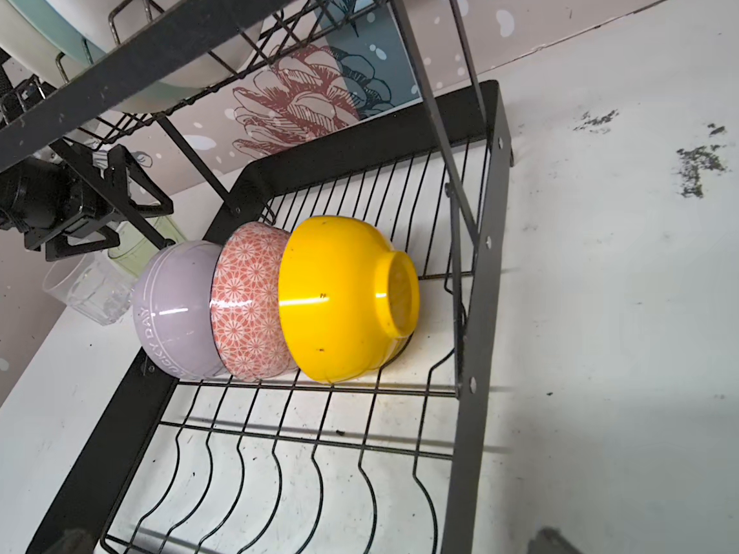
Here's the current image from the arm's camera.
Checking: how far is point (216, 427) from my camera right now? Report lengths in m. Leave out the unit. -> 0.358
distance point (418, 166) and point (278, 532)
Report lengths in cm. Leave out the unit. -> 33.0
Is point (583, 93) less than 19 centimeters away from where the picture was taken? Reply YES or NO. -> NO
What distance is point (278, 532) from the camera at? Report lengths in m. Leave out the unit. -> 0.275
